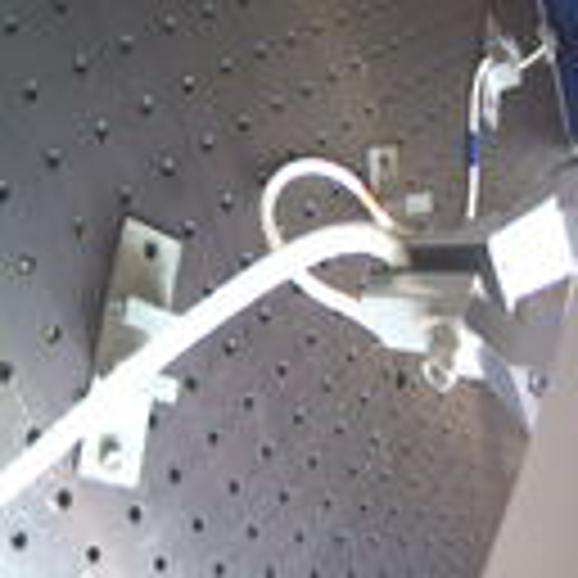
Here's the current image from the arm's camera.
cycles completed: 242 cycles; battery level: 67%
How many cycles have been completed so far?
So far, 242 cycles have been completed.
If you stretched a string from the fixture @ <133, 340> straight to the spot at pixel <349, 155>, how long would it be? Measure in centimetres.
The real-world distance between the fixture @ <133, 340> and the spot at pixel <349, 155> is approximately 16.2 cm.
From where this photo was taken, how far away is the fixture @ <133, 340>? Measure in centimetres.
The fixture @ <133, 340> lies at roughly 20.0 cm from the camera.
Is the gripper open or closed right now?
I can't tell, because no gripper fingers can be clearly made out in this view.
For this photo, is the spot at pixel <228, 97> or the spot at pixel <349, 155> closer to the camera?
The spot at pixel <228, 97> and the spot at pixel <349, 155> differ in depth, and the closer of them is the spot at pixel <228, 97>.
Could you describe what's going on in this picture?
A thick white cable runs past a metal bracket to some metal parts on a dark surface covered in a grid of holes, with a thinner wire looping nearby.
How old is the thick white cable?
The photo can't show how old the cable is.
